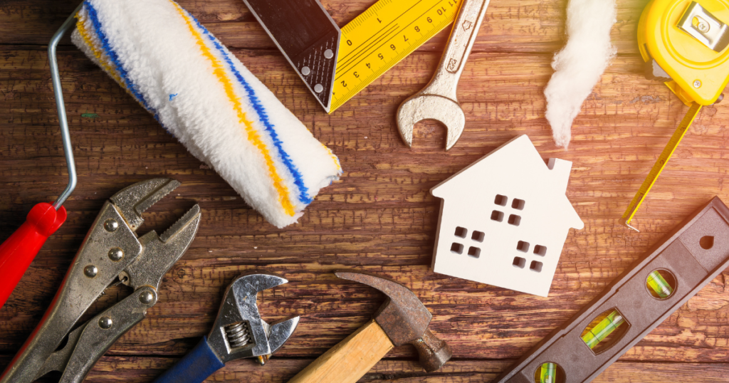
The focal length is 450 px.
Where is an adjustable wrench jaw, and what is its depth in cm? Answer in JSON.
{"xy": [248, 322], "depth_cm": 32.3}
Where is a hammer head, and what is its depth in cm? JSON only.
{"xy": [404, 319], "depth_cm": 32.5}
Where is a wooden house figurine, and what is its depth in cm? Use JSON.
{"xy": [506, 219], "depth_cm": 32.9}
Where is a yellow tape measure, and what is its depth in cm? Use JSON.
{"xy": [661, 164], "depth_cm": 33.2}
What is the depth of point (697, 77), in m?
0.322
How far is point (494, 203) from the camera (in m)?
0.329
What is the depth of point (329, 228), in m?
0.336
